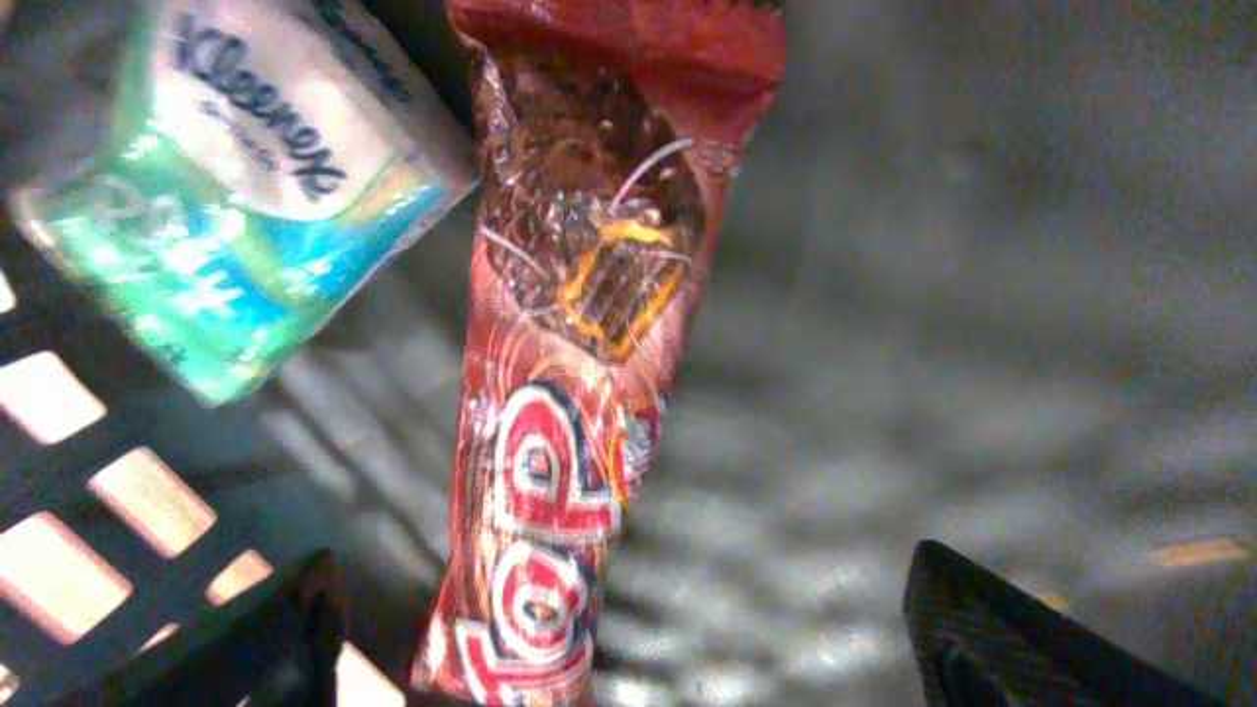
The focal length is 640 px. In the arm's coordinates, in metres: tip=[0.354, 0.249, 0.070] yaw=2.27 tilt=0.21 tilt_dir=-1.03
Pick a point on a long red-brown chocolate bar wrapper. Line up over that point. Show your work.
Long red-brown chocolate bar wrapper: pixel (625, 85)
Spot straight below the gripper: (660, 461)
Gap right in the image ≈ -0.006 m
Gap up in the image ≈ 0.068 m
Image right, in the arm's axes = (cos(yaw), sin(yaw)) = (cos(2.27), sin(2.27)) = (-0.644, 0.765)
Image up, in the arm's axes = (-sin(yaw), cos(yaw)) = (-0.765, -0.644)
Move = gap right × image right + gap up × image up = -0.006 × (-0.644, 0.765) + 0.068 × (-0.765, -0.644) = (-0.048, -0.048) m
Target = tip + move = (0.354, 0.249) + (-0.048, -0.048) = (0.306, 0.201) m
Length of the move = √((-0.048)² + (-0.048)²) = 0.068 m
Already lined up (within 0.02 m)? 0.068 ≥ 0.02, so no
